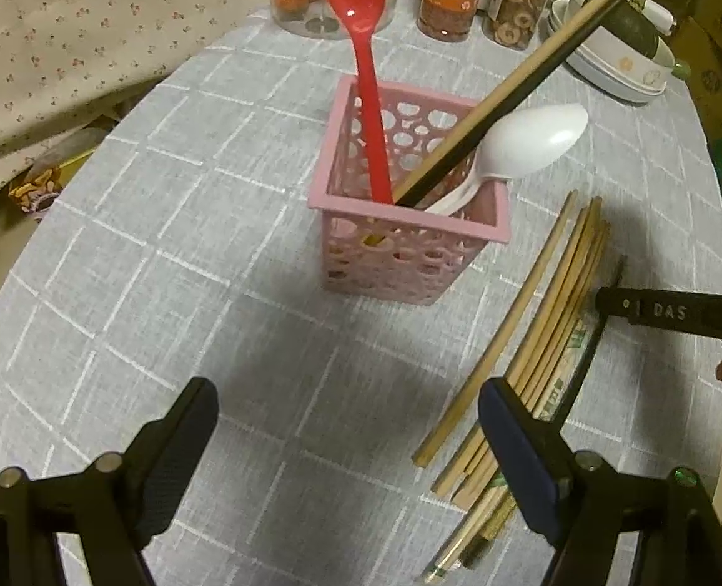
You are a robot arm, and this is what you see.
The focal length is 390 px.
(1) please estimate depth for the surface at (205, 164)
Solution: 0.273 meters
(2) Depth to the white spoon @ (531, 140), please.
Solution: 0.135 meters
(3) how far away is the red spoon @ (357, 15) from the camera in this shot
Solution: 0.141 meters
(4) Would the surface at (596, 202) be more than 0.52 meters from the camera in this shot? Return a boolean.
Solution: False
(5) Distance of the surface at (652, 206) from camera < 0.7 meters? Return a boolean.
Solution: True
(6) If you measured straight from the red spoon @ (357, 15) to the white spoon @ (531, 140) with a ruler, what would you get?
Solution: 0.096 meters
